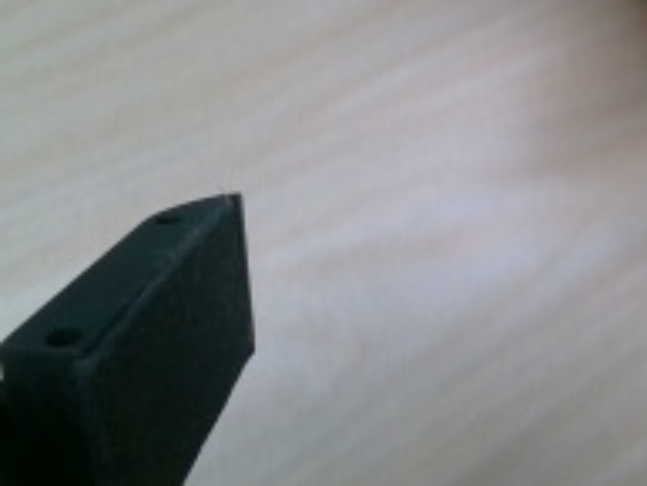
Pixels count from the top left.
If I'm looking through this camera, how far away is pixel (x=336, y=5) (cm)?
21.1 cm

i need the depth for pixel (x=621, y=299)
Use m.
0.152 m

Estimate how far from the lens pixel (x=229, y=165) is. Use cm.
18.8 cm

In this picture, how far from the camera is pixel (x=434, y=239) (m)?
0.168 m

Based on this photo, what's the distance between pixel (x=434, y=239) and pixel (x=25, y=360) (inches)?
4.3 in

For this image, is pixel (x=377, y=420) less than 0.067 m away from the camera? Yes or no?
no

